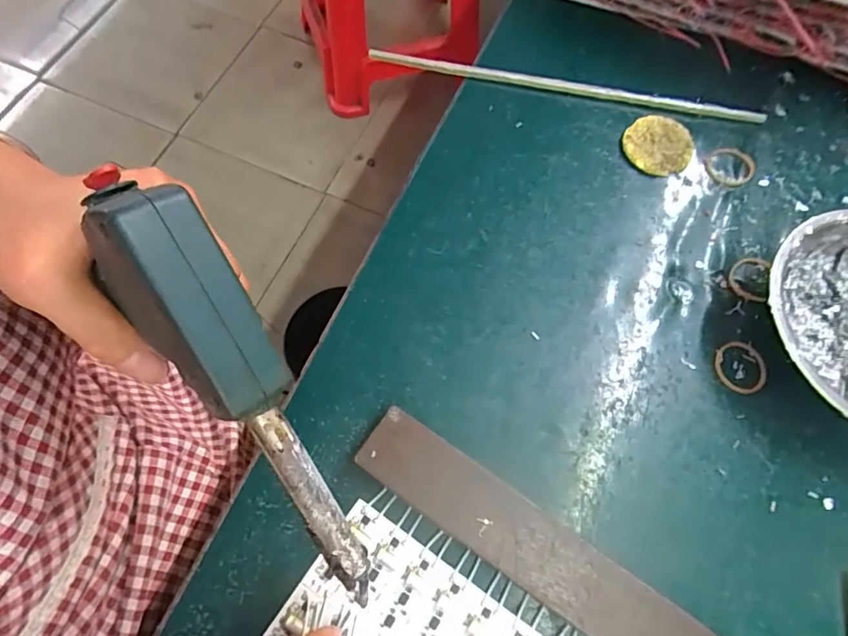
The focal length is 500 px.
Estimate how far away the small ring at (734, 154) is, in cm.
32.9
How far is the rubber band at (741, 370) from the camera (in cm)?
28.5
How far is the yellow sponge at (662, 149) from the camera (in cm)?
33.2
